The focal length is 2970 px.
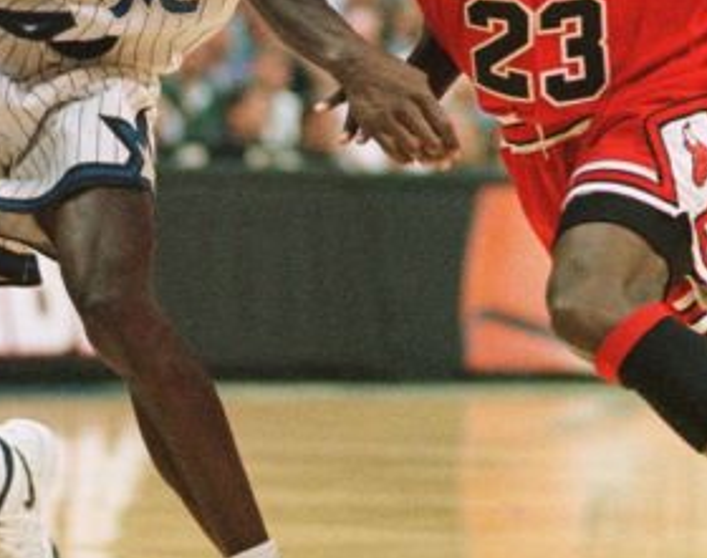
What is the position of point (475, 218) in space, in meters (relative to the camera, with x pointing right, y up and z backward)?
(0.66, 0.33, -16.05)

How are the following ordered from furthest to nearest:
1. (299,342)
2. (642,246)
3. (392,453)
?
(299,342) > (392,453) > (642,246)

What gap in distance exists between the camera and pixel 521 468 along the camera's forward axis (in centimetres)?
1141

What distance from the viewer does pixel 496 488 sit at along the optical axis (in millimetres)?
10524

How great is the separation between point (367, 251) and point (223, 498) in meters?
10.1

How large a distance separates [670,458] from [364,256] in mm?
3975

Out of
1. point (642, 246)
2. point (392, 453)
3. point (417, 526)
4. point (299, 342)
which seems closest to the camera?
point (642, 246)

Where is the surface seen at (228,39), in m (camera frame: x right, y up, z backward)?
(-0.69, 1.33, -16.44)

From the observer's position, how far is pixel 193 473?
5754mm

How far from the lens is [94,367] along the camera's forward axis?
1512 centimetres

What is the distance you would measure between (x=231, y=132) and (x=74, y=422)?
3.15 meters

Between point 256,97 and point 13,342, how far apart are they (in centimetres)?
210

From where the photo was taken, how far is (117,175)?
589 cm

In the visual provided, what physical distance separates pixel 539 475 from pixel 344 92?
223 inches

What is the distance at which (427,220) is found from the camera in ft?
52.4

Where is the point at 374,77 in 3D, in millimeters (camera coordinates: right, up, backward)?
(39, 373, -5489)

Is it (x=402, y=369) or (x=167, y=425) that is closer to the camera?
(x=167, y=425)

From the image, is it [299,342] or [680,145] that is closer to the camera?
[680,145]

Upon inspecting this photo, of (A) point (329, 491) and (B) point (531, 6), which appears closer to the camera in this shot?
(B) point (531, 6)

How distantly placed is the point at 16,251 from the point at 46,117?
39 centimetres

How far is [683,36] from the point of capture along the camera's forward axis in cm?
575

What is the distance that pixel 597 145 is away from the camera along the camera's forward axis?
5.64m

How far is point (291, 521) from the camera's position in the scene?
364 inches
